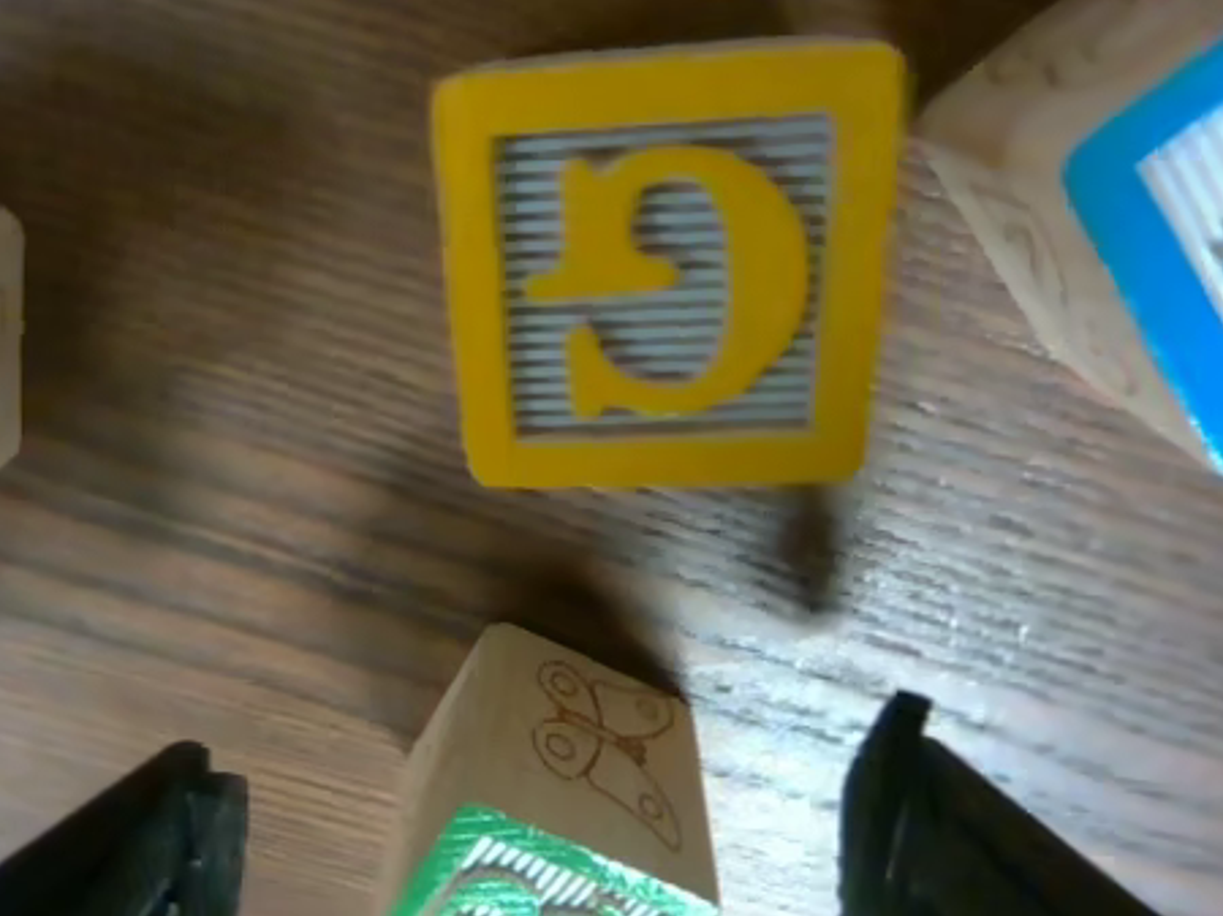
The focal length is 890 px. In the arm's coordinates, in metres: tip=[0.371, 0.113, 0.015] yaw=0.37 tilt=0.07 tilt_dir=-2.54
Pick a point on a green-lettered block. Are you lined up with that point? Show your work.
Green-lettered block: at (547, 830)
Spot straight below the gripper: (496, 796)
Offset right in the image ≈ 0.005 m
Offset up in the image ≈ 0.000 m
Image right, in the arm's axes = (cos(yaw), sin(yaw)) = (cos(0.37), sin(0.37)) = (0.932, 0.362)
Image up, in the arm's axes = (-sin(yaw), cos(yaw)) = (-0.362, 0.932)
Move = offset right × image right + offset up × image up = 0.005 × (0.932, 0.362) + 0.000 × (-0.362, 0.932) = (0.005, 0.002) m
Goal = tip + move = (0.371, 0.113) + (0.005, 0.002) = (0.376, 0.115) m
Length of the move = √(0.005² + 0.002²) = 0.005 m
Lined up (within 0.02 m)? 0.005 < 0.02, so yes
